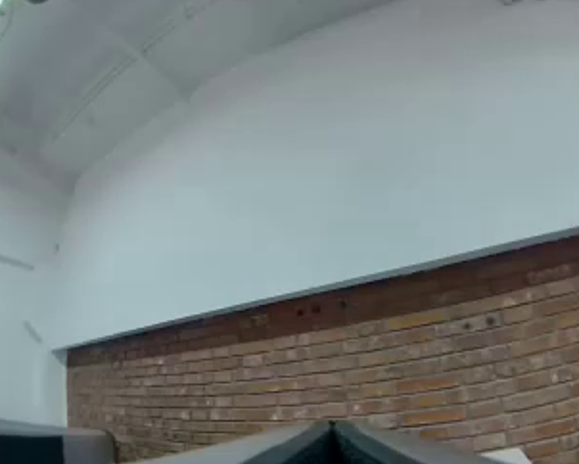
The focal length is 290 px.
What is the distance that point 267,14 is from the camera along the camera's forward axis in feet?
5.733

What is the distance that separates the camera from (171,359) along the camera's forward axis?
147.2 cm

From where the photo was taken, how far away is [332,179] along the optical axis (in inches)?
47.97

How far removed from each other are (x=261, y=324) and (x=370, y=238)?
632 millimetres

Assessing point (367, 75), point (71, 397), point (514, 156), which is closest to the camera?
point (514, 156)

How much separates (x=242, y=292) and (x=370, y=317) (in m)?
0.545

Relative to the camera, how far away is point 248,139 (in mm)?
1613

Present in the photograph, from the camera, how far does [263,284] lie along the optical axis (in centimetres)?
117.7

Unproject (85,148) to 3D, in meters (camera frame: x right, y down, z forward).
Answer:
(-1.975, -0.851, 2.597)

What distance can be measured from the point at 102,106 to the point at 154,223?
1355 millimetres

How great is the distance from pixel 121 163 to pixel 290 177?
1807mm

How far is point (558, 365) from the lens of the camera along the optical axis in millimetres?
647

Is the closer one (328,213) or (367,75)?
(328,213)

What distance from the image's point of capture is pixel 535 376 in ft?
2.208

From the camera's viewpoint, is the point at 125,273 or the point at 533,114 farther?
the point at 125,273

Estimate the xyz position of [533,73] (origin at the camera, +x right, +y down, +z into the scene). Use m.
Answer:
(1.031, -0.753, 0.965)

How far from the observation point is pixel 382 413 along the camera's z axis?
87.5cm

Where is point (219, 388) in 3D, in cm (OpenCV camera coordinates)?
(-35.2, 72.9, 125.3)

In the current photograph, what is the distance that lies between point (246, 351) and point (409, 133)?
119.3cm

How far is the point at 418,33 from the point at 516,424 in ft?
6.127

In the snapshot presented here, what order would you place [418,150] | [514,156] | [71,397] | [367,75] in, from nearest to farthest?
1. [514,156]
2. [418,150]
3. [367,75]
4. [71,397]

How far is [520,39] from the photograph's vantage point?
1066mm

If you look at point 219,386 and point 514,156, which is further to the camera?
point 219,386
